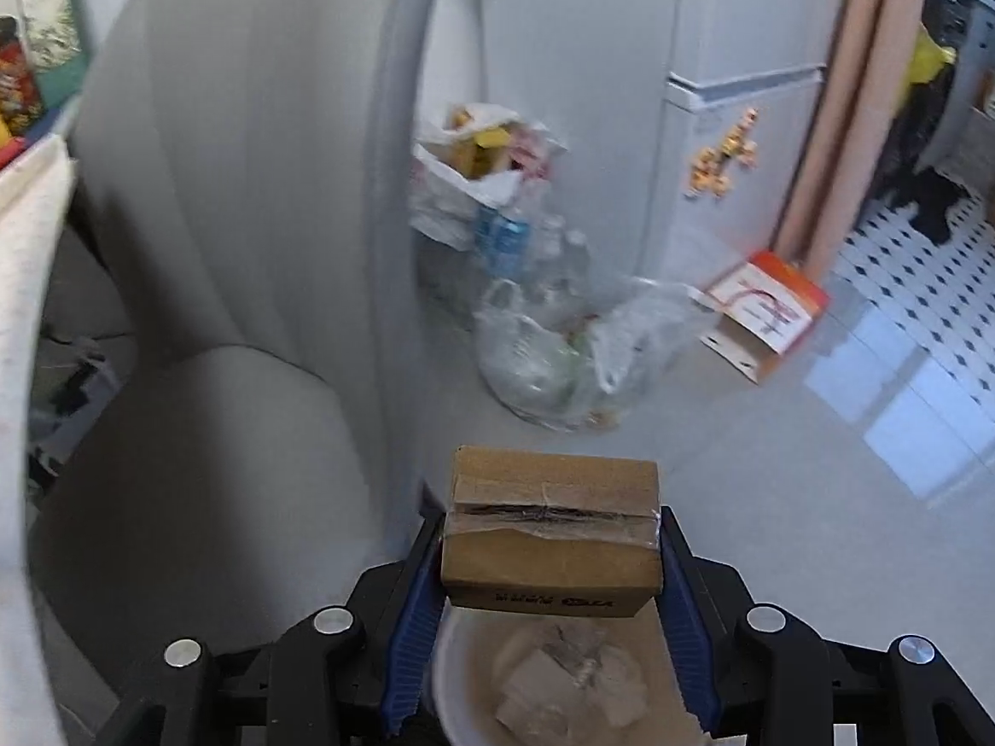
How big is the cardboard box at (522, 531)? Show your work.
Actual span ≈ 4.4 cm
Edges: (445, 525), (657, 542)
Apparent span = √((657 − 445)² + (542 − 525)²) = 213 px
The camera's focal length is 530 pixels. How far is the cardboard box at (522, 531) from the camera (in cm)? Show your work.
Distance = focal length × actual span ÷ apparent span = 530 × 4.4 ÷ 213 = 10.9 cm
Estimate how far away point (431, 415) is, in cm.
99.5
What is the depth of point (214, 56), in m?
0.321
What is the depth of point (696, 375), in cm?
107.2
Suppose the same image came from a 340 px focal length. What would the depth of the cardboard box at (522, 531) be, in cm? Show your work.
Distance = focal length × actual span ÷ apparent span = 340 × 4.4 ÷ 213 = 7.0 cm
